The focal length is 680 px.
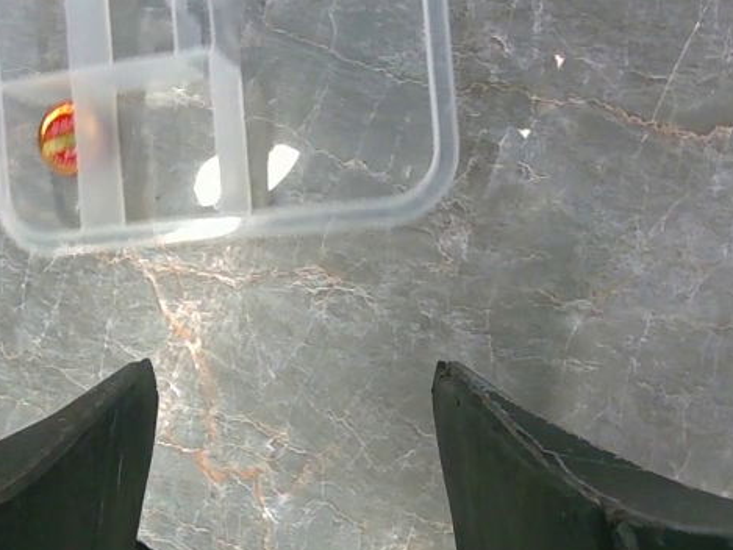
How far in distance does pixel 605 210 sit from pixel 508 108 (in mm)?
44

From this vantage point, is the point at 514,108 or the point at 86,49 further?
the point at 86,49

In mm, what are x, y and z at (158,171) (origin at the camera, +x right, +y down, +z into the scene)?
(-75, -38, 240)

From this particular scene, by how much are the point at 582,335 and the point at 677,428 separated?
0.132 feet

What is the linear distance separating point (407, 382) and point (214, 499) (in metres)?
0.083

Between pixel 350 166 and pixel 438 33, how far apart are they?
5.1cm

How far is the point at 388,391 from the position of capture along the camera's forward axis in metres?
0.230

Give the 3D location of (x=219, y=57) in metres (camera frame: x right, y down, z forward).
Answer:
(-0.052, -0.076, 0.235)

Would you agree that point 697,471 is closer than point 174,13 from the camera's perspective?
Yes

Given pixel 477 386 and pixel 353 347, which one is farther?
pixel 353 347

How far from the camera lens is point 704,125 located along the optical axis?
0.214m

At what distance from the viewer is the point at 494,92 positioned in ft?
0.729

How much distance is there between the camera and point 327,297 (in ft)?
0.761

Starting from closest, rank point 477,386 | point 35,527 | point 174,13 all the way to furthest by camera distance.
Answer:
point 35,527 < point 477,386 < point 174,13

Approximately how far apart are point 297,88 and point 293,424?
116 millimetres

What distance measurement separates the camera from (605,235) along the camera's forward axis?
0.218m

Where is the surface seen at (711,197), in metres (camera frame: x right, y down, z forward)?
(0.103, -0.023, 0.214)

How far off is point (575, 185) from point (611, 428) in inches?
3.06

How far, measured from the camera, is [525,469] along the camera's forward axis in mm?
90

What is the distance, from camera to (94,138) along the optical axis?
24.3 cm

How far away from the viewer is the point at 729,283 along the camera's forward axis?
0.214 m

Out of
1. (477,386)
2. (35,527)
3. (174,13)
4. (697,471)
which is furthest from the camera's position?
(174,13)

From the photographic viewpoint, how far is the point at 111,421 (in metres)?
0.108
